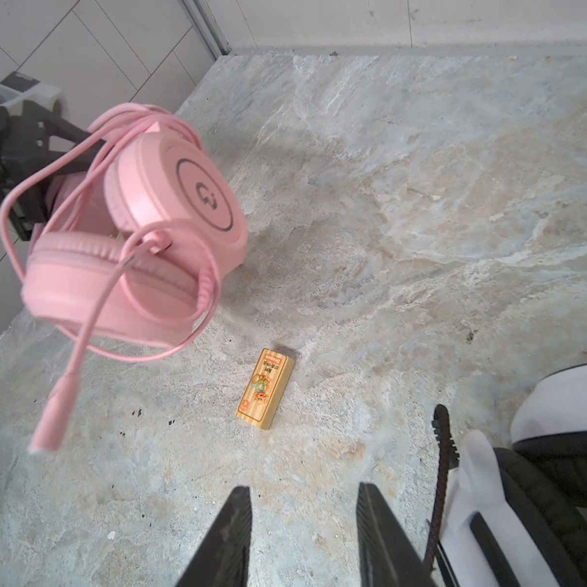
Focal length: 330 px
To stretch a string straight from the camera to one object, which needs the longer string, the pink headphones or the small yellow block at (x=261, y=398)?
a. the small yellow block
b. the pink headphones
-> a
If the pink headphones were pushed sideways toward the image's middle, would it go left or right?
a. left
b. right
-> b
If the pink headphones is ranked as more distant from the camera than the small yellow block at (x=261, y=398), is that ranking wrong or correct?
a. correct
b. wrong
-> b
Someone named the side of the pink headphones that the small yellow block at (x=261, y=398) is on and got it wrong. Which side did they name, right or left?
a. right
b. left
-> b
